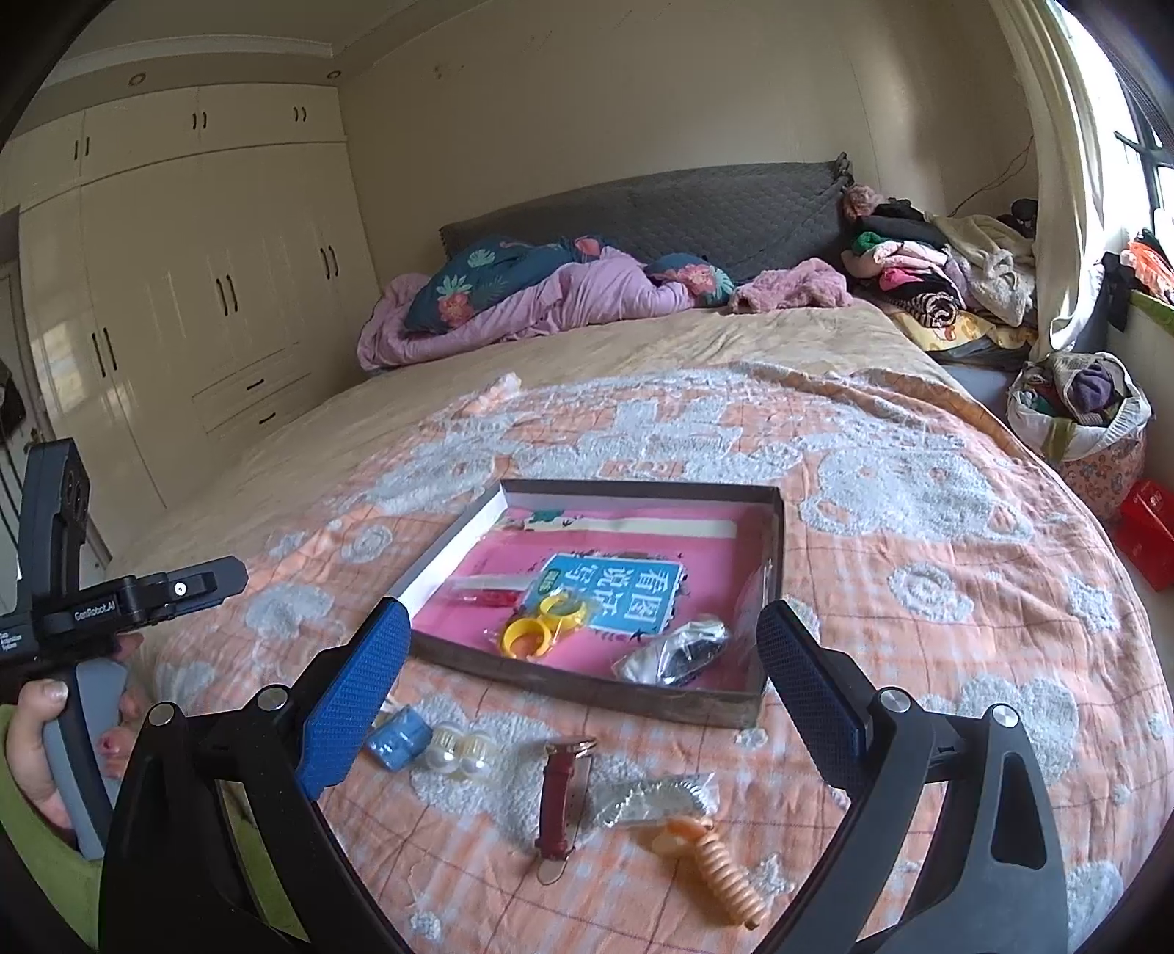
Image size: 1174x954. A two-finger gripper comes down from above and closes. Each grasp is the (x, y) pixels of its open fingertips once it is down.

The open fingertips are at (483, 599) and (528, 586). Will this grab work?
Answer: No

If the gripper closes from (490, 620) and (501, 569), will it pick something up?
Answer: Yes

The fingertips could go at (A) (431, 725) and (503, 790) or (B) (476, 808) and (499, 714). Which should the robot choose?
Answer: B

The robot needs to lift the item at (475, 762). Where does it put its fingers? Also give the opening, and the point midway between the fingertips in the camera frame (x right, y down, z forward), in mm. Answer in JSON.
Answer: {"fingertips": [[418, 785], [511, 725]], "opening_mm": 77, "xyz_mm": [-77, 178, 247]}

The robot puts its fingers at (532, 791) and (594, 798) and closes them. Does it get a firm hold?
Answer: Yes

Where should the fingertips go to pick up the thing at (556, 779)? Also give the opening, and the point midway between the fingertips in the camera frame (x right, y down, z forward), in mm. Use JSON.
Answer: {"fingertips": [[532, 789], [595, 799]], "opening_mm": 39, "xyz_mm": [-12, 182, 217]}

